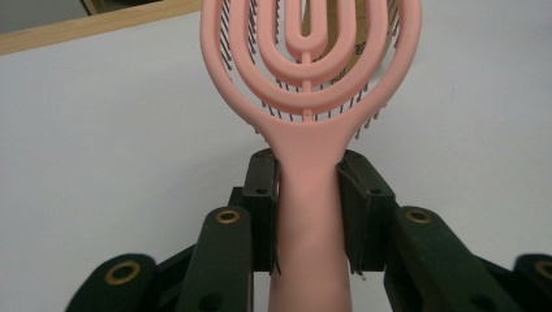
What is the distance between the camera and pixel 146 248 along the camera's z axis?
17.0cm

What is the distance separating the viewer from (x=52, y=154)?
0.701 feet

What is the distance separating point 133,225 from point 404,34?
0.589 ft

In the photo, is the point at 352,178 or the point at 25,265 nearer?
the point at 352,178

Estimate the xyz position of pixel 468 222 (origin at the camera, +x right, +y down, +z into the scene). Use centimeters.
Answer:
(12.2, 4.3, 17.9)

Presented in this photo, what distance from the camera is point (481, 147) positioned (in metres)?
0.215

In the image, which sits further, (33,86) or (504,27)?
(504,27)

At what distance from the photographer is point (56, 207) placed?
18.7 cm

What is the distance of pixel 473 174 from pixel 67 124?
1.044 ft

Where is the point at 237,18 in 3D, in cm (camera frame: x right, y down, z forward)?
(-1.2, -4.1, 8.4)

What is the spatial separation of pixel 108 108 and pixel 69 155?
5.2 cm

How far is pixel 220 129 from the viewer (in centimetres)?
22.8

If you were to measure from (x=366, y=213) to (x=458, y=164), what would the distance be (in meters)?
0.176

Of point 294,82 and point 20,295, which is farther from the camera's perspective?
point 20,295

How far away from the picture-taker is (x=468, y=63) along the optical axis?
279 millimetres

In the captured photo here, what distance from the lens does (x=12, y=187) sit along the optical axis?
0.642 feet

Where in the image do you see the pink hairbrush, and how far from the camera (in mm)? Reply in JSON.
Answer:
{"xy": [313, 98], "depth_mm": 79}

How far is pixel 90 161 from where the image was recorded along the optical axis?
20.9 cm
